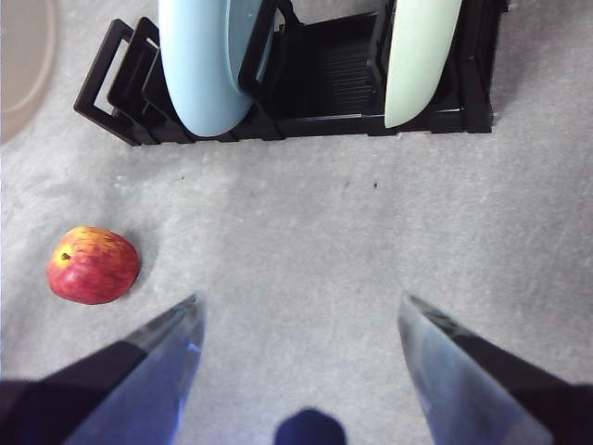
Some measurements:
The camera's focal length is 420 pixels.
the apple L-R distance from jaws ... left: 19 centimeters
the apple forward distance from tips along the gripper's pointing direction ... 22 centimeters
